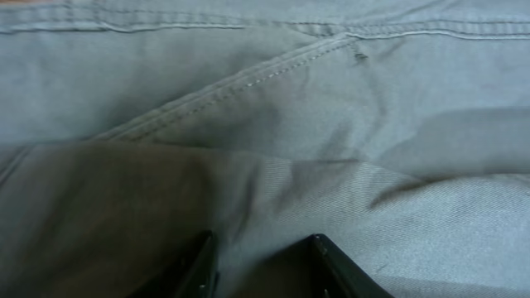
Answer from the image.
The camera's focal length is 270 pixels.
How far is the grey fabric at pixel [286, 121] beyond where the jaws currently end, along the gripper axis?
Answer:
It's 0.033 m.
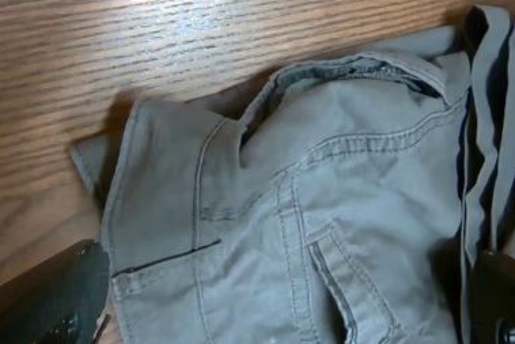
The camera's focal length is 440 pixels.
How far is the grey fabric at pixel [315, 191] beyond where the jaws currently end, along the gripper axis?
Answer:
It's 0.111 m.
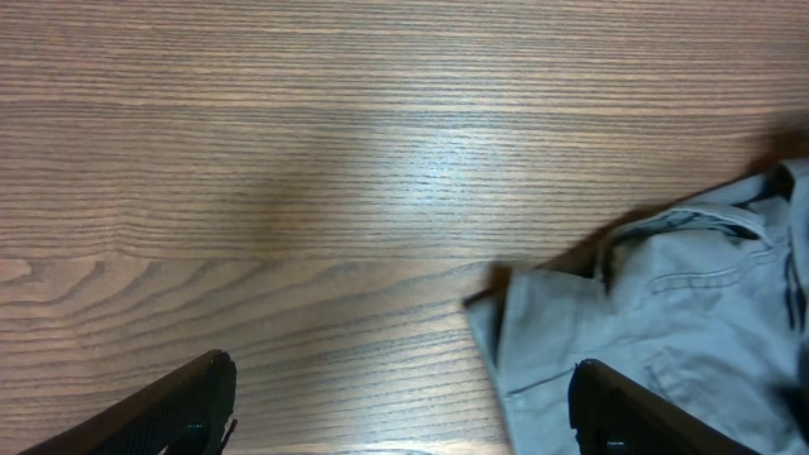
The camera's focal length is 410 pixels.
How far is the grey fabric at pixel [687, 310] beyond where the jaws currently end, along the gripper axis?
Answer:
It's 0.143 m.
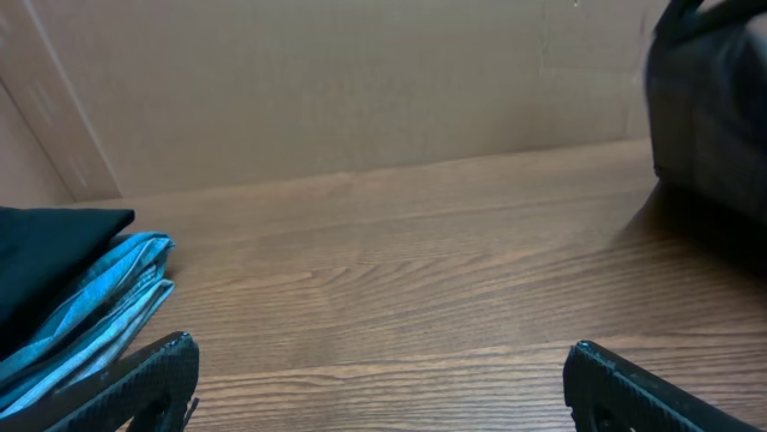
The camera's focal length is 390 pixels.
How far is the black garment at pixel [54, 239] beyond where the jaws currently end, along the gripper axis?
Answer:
It's 0.211 m.
